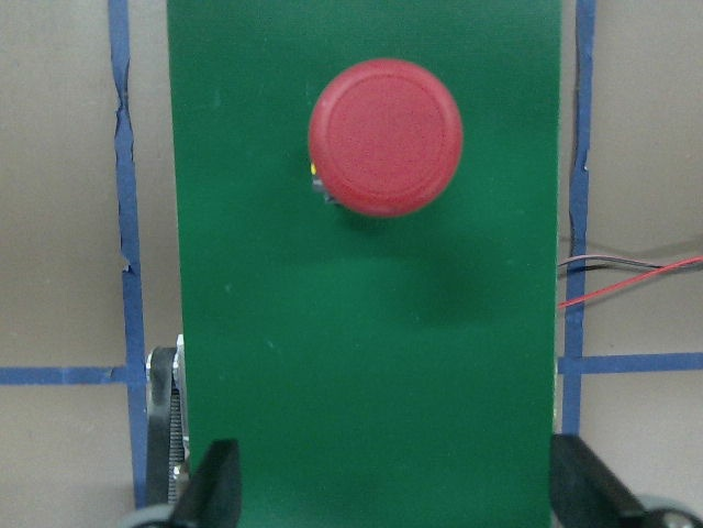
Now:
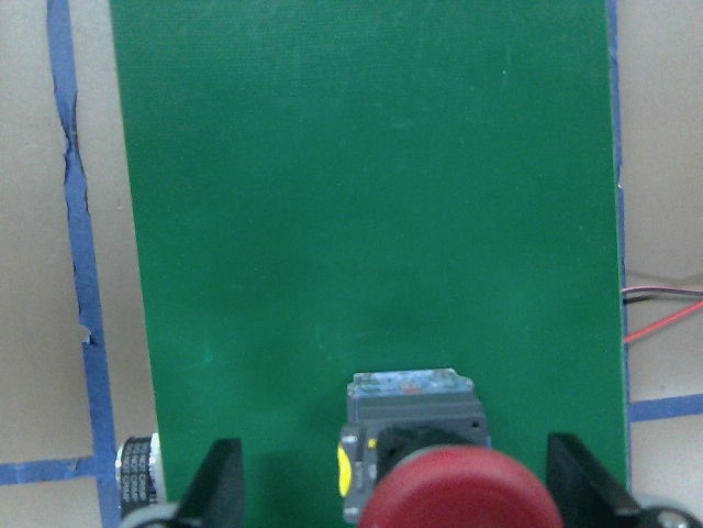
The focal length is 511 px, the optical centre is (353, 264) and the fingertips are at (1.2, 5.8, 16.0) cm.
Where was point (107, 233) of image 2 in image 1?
[147, 180]
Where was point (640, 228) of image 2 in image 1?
[601, 205]
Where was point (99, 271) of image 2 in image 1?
[139, 211]
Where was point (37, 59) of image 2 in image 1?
[98, 30]
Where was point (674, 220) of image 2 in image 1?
[633, 200]
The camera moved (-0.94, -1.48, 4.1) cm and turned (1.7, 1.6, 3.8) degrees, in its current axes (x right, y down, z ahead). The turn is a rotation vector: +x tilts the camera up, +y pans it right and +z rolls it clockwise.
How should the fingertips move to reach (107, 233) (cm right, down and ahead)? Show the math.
Match in image 1: (147, 180)
Lens distortion: small
With the camera's turn undone = (147, 180) rotated by (-1.7, -1.6, -3.8) degrees = (126, 209)
Parallax in y = 209 - 233 = -24 px
Pixels from centre = 209 - 264 = -55 px
Depth = (focal length * move down - pixels from centre * move ahead) / parallax = (511 * (-1.48) - (-55) * 4.1) / (-24) = (-756.28 - (-225.5)) / (-24) = -530.78 / (-24) = 22.1 cm
Right of the camera = (x - centre x) * depth / focal length = (107 - 353) * 22.1 / 511 = -10.6 cm
Down from the camera = (y - centre y) * depth / focal length = (233 - 264) * 22.1 / 511 = -1.3 cm
Offset = (right, down, depth) - fingertips = (-10.6, -1.3, 22.1) - (1.2, 5.8, 16.0) = (-11.8, -7.1, 6.1) cm
Between the fingers? no
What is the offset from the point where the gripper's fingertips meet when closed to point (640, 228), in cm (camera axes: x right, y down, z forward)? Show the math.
Match in image 1: (601, 205)
Lens distortion: small
With the camera's turn undone = (601, 205) rotated by (-1.7, -1.6, -3.8) degrees = (579, 205)
Parallax in x = 579 - 640 = -61 px
Pixels from centre = 579 - 353 = 226 px
Depth = (focal length * move right - pixels from centre * move ahead) / parallax = (511 * (-0.94) - 226 * 4.1) / (-61) = (-480.34 - 926.6) / (-61) = -1406.94 / (-61) = 23.1 cm
Right of the camera = (x - centre x) * depth / focal length = (640 - 353) * 23.1 / 511 = 13.0 cm
Down from the camera = (y - centre y) * depth / focal length = (228 - 264) * 23.1 / 511 = -1.6 cm
Offset = (right, down, depth) - fingertips = (13.0, -1.6, 23.1) - (1.2, 5.8, 16.0) = (11.8, -7.4, 7.1) cm
Between the fingers? no
